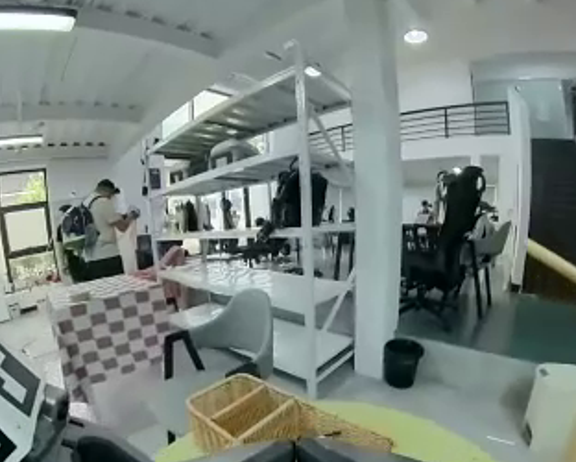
Input: Depth to point x=545, y=289, please.
Output: ~2.30 m.
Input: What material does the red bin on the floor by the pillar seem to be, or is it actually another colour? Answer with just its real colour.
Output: Black
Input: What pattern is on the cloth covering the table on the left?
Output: The cloth has a checkered pattern of dark and light squares.
Input: Please determine whether point x=307, y=281 is closer to the camera than point x=159, y=85.
Output: Yes.
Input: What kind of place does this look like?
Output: It looks like a bright indoor workspace with white shelving, chairs and a railed upper level.
Input: How far is the box at x=250, y=413 from where the picture was taken?
Output: ~0.39 m.
